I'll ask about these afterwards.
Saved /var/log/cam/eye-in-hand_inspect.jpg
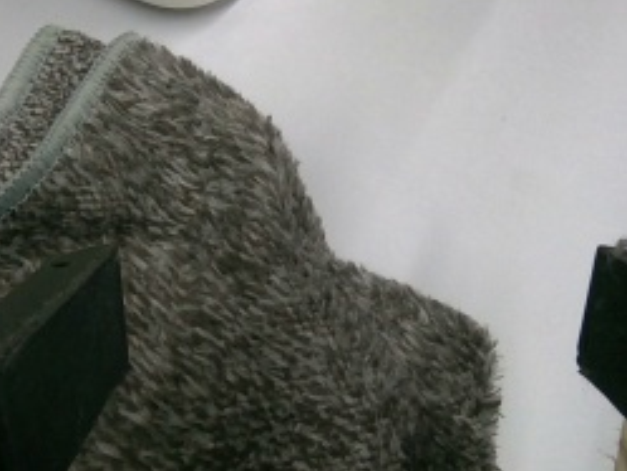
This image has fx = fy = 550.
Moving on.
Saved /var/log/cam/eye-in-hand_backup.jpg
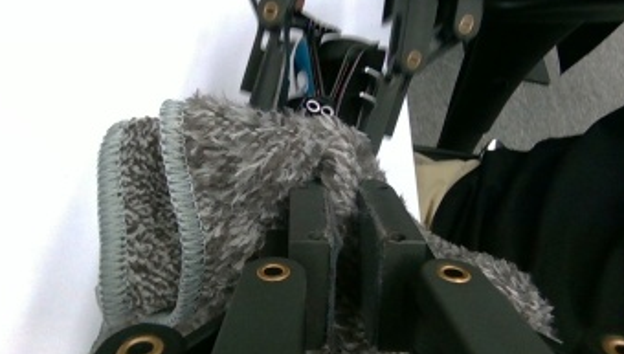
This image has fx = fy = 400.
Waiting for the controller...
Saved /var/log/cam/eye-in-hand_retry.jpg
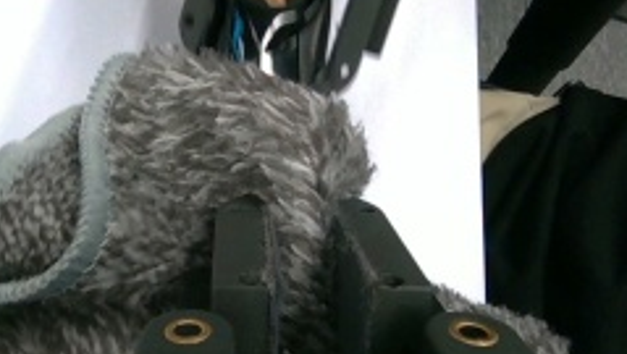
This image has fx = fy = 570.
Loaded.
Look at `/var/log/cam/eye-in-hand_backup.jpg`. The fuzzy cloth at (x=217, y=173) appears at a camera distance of 8.7 centimetres.
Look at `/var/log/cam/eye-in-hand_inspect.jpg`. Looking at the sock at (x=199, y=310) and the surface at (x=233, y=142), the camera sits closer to the sock at (x=199, y=310).
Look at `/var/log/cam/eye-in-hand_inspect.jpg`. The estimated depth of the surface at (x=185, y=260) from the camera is 13.2 centimetres.
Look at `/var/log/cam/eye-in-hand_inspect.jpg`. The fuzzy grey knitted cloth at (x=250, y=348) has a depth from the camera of 11.3 centimetres.
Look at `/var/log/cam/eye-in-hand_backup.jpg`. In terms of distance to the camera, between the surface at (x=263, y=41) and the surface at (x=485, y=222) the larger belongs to the surface at (x=485, y=222).
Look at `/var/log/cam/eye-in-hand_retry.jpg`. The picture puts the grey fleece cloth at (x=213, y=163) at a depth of 9.1 centimetres.
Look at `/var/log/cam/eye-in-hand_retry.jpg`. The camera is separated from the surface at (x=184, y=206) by 9.1 centimetres.
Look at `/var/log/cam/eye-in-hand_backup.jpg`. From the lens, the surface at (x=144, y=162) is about 8.9 centimetres away.
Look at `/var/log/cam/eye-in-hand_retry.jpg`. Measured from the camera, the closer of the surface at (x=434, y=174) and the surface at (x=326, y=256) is the surface at (x=326, y=256).
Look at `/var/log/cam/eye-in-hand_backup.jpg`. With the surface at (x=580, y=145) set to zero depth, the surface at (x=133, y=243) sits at -27.5 centimetres.
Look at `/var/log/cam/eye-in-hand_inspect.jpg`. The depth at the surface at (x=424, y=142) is 20.8 centimetres.
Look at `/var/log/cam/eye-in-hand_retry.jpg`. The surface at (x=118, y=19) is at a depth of 20.6 centimetres.
